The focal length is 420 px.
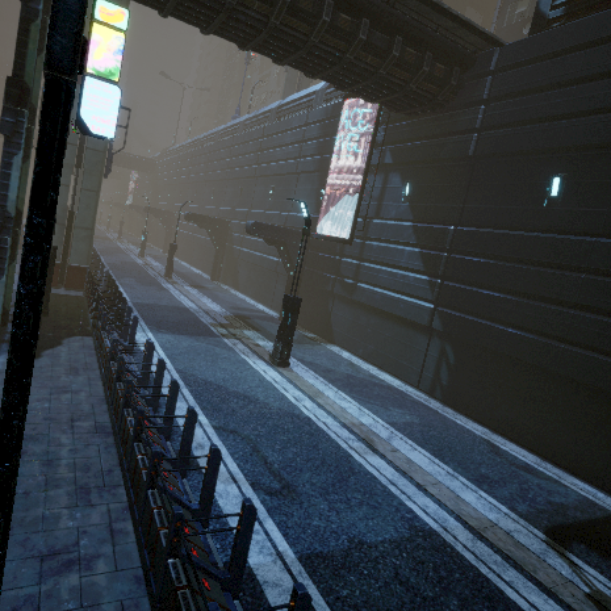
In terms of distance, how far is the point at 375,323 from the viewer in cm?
1804

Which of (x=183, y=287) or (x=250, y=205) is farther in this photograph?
(x=250, y=205)

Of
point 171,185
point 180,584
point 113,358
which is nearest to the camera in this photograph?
point 180,584

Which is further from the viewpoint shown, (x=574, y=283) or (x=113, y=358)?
(x=574, y=283)

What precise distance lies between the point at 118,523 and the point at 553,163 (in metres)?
13.8

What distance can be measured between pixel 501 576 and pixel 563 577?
1.13 meters

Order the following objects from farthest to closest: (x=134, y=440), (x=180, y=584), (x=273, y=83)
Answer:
(x=273, y=83), (x=134, y=440), (x=180, y=584)

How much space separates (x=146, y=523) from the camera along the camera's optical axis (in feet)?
17.6

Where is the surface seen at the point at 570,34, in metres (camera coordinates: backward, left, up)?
(-12.29, -7.38, 7.64)

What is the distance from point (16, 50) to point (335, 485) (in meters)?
11.6

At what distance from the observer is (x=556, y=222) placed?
489 inches

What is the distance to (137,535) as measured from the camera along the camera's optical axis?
557 cm

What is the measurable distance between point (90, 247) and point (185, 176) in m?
29.2

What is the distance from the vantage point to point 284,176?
2612 centimetres

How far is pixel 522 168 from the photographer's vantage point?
43.8ft

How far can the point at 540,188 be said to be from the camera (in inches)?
506

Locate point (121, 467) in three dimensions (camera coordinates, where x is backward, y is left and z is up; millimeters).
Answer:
(-6921, 3110, -2704)

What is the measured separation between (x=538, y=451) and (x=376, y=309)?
7.62 metres

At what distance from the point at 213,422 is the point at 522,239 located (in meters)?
10.1

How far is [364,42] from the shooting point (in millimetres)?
12852

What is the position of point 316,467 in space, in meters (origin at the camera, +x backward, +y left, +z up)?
(-8.68, -0.16, -3.22)

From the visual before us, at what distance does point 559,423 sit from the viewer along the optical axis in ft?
39.2

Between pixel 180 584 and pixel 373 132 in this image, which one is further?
pixel 373 132
